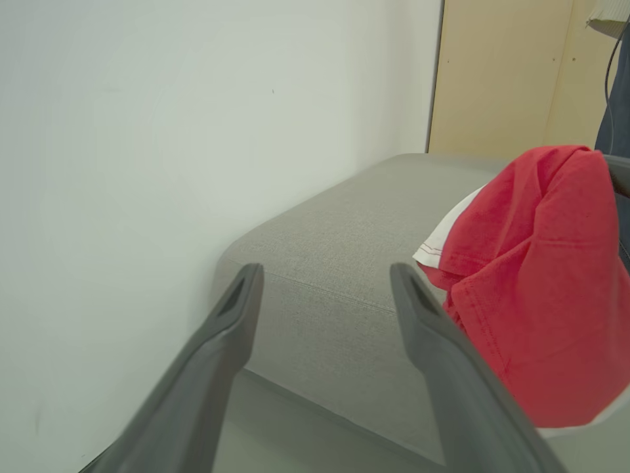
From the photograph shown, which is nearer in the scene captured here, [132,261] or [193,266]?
[132,261]

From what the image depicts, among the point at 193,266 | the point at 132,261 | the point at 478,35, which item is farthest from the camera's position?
the point at 478,35

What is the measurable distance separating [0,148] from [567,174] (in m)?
0.552

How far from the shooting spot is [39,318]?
43.9 centimetres

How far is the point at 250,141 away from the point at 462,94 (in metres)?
1.432

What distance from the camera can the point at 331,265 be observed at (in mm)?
508

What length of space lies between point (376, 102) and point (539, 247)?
1.032m

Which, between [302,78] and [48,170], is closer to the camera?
[48,170]

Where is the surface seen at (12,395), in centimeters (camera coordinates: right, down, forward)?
(-40.5, 21.3, 43.1)

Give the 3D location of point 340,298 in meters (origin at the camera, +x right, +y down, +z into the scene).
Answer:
(0.037, 0.091, 0.470)

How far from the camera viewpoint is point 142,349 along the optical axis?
0.585m

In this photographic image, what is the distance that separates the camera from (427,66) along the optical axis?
4.868ft

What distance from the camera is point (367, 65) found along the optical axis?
100.2cm

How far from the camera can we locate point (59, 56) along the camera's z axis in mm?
378

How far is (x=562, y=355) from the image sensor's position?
20.9 centimetres

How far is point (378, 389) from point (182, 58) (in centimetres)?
58.6

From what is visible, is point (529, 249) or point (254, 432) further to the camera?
point (254, 432)

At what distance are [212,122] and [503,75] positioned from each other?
62.26 inches

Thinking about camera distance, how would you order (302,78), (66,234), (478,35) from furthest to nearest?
(478,35) → (302,78) → (66,234)

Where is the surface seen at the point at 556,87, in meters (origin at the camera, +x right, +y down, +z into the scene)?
(1.180, -0.730, 1.446)

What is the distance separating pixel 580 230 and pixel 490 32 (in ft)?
5.750

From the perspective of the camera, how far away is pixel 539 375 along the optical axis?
217 mm

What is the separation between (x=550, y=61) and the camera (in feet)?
4.637
